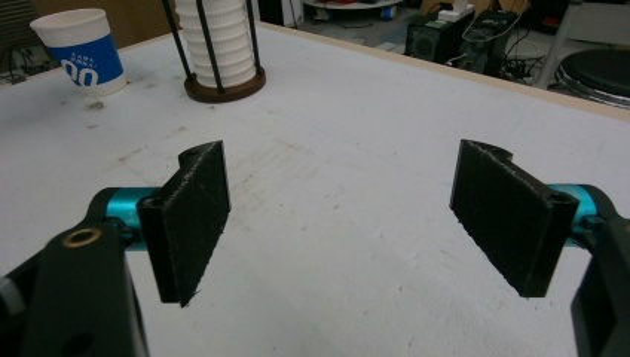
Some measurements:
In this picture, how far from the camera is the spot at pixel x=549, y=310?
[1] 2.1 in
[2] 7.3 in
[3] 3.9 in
2
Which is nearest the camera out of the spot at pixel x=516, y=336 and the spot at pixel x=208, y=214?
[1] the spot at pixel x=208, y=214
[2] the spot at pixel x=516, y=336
1
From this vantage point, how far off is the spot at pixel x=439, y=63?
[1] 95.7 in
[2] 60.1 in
2
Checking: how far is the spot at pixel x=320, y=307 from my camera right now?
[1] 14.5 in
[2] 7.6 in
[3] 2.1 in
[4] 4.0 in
2
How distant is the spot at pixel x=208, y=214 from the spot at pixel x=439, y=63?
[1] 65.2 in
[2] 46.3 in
1
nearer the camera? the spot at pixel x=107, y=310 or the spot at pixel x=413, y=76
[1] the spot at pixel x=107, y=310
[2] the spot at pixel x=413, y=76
1
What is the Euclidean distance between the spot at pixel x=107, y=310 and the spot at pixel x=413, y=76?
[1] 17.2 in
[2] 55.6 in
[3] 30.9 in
1
